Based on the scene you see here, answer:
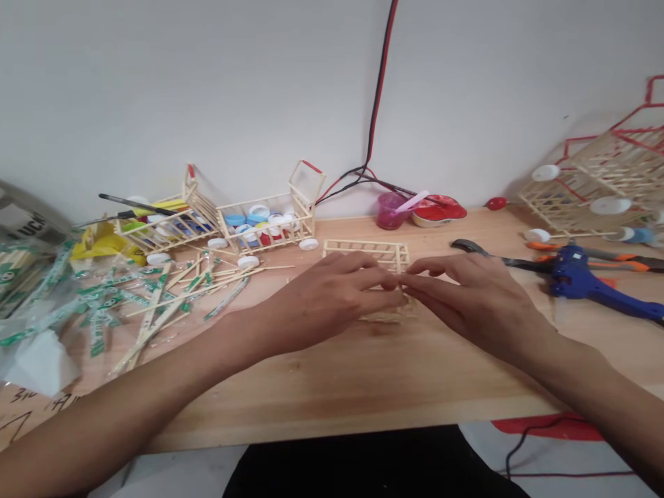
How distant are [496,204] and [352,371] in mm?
476

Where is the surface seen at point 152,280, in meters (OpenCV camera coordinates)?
(-0.276, 0.065, 0.312)

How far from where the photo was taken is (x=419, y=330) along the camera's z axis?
28.2 cm

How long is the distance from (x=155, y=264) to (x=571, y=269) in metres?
0.61

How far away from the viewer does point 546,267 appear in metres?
0.36

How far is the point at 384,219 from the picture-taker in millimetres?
417

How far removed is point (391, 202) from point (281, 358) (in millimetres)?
368

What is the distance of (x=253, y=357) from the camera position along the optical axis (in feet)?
0.52

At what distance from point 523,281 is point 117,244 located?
62.6 centimetres

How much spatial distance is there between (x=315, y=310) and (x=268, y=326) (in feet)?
0.13

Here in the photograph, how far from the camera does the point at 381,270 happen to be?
194 millimetres

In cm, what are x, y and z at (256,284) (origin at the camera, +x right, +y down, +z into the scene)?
(-11.8, 7.3, 33.2)

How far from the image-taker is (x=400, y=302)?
0.21 m

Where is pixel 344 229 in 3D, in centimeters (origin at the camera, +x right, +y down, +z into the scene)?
(2.3, -5.1, 42.9)

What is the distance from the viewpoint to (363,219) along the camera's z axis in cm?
44.2

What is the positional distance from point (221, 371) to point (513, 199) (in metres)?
0.58

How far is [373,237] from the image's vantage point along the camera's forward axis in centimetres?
41.6

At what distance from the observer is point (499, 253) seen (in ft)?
1.29
